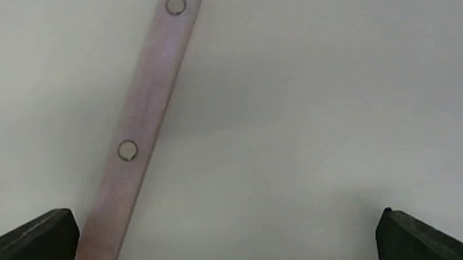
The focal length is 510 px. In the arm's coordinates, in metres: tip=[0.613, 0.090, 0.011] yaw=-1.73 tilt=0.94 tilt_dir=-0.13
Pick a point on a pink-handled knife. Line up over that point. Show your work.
Pink-handled knife: pixel (131, 147)
Spot straight below the gripper: (223, 221)
Offset right in the picture ≈ -0.028 m
Offset up in the picture ≈ 0.023 m
Picture right, in the arm's axes = (cos(yaw), sin(yaw)) = (cos(-1.73), sin(-1.73)) = (-0.159, -0.987)
Picture up, in the arm's axes = (-sin(yaw), cos(yaw)) = (0.987, -0.159)
Move = offset right × picture right + offset up × picture up = -0.028 × (-0.159, -0.987) + 0.023 × (0.987, -0.159) = (0.027, 0.024) m
Goal = tip + move = (0.613, 0.090) + (0.027, 0.024) = (0.640, 0.114) m
Distance to move = √(0.027² + 0.024²) = 0.036 m
Lined up before the move (within 0.02 m)? 0.036 ≥ 0.02, so no
